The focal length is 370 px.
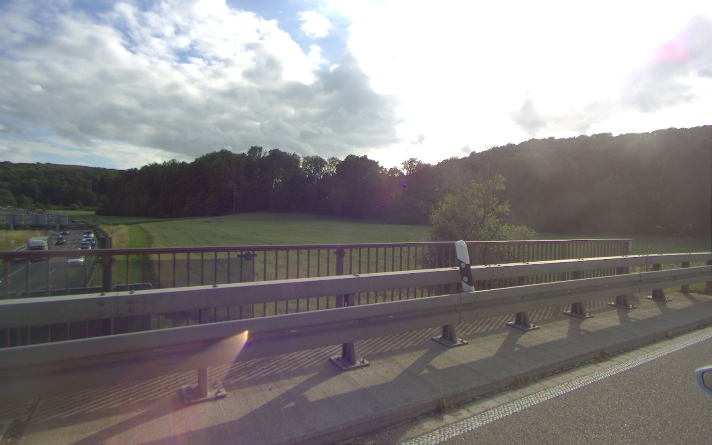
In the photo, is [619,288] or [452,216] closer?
[619,288]

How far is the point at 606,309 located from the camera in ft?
18.0

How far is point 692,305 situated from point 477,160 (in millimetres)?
10834

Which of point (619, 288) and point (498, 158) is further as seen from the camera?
point (498, 158)

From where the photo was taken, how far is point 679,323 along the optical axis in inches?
208

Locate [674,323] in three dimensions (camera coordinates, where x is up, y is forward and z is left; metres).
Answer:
(-1.36, 5.27, -4.56)

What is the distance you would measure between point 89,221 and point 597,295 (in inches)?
1980

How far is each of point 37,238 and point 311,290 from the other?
53.4 metres

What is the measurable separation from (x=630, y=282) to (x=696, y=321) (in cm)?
94

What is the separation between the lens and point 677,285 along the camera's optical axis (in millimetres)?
7491

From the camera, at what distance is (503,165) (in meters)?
15.2

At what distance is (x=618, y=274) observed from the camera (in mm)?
5774

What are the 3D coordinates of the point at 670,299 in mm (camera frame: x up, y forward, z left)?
(-1251, 6376, -5449)

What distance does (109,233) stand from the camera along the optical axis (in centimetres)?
4355

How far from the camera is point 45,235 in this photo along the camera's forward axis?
5777 centimetres

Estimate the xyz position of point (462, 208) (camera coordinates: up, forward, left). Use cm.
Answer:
(71, 1606, -456)

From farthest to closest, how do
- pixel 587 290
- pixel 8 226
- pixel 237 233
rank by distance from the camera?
pixel 237 233 > pixel 8 226 > pixel 587 290

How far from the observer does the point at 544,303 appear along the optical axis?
5.78m

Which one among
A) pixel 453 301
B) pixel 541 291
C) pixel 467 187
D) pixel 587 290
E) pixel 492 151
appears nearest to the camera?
pixel 541 291

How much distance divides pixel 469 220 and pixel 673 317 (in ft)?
33.7

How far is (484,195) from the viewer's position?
16.3 metres

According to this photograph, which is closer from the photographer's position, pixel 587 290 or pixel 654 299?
pixel 587 290

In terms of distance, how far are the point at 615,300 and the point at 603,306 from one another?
2.16 feet
